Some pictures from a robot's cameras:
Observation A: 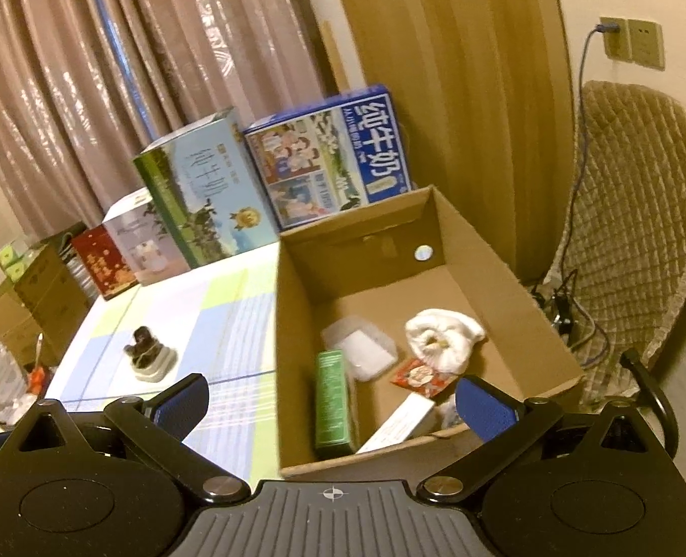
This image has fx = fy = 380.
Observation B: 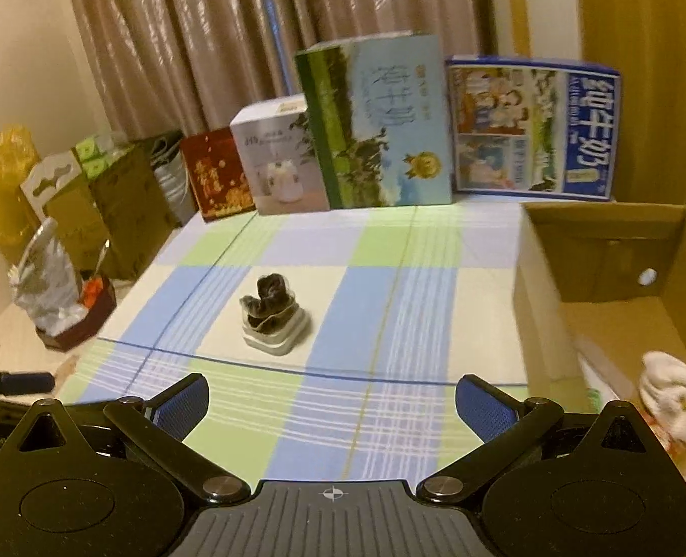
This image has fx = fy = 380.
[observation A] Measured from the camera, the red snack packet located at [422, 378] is 378 millimetres away.
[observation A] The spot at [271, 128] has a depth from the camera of 640 millimetres.
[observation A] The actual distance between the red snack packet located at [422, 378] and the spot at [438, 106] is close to 588 millimetres.
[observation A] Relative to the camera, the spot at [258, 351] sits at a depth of 508 millimetres.
